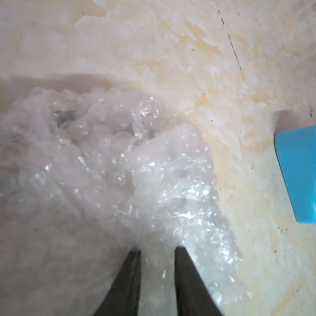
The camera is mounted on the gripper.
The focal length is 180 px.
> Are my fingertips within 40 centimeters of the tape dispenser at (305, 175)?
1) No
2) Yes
2
